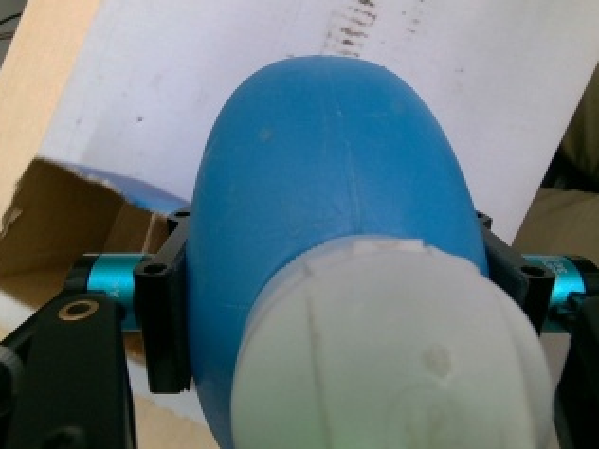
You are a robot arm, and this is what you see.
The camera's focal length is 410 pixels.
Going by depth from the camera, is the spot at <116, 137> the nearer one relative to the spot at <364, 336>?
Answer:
No
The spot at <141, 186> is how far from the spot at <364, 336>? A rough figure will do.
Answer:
32 centimetres
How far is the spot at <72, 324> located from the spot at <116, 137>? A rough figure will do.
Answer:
41 centimetres
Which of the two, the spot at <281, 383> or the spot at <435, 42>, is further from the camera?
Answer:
The spot at <435, 42>
